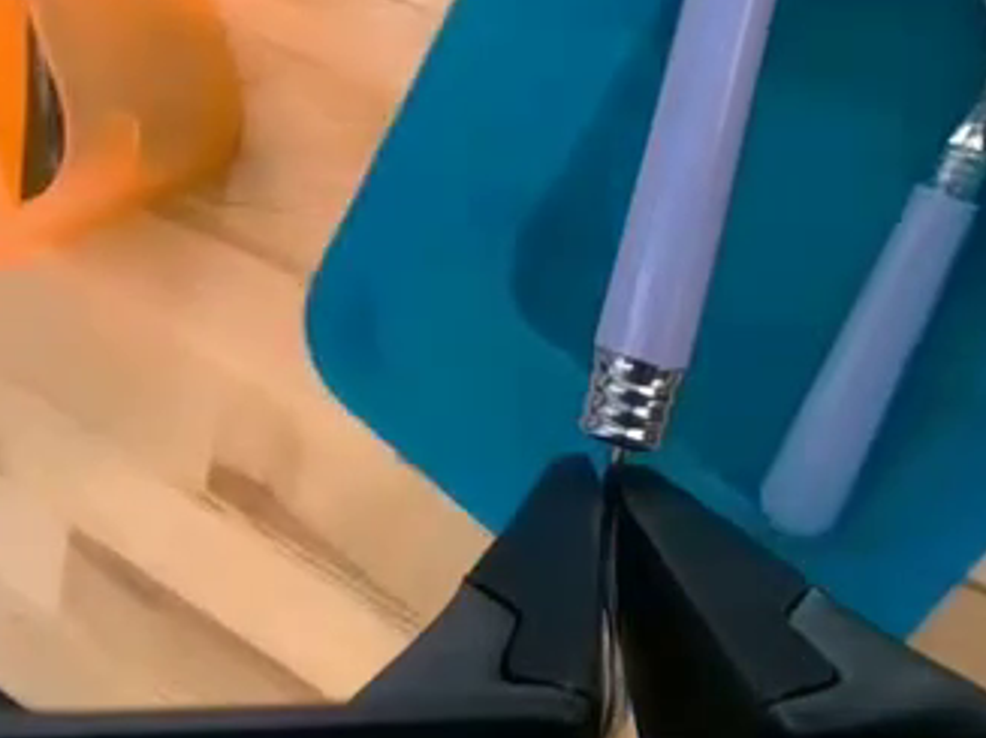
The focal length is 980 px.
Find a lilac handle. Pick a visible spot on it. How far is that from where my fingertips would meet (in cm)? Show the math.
Where the fingertips would meet: pixel (629, 496), depth: about 10.9 cm
Lilac handle: pixel (839, 417), depth: about 21.2 cm
Ahead = object depth - fingertip depth = 21.2 - 10.9 = 10.3 cm
Right of the fingertips: about 5.6 cm
Down from the fingertips: about 0.0 cm
Straight-line distance = sqrt(ahead^2 + right^2 + down^2) = sqrt(10.3^2 + 5.6^2 + 0.0^2) = 11.7 cm
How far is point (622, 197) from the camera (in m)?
0.238
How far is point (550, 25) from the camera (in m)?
0.236
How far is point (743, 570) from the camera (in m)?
0.077
